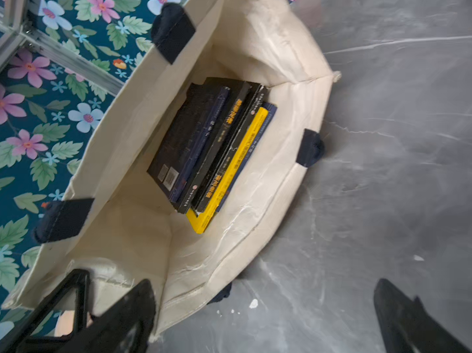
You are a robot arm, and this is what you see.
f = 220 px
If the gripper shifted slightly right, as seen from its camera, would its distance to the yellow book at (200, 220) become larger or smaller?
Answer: Larger.
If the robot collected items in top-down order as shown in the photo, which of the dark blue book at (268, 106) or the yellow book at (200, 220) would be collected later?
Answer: The yellow book.
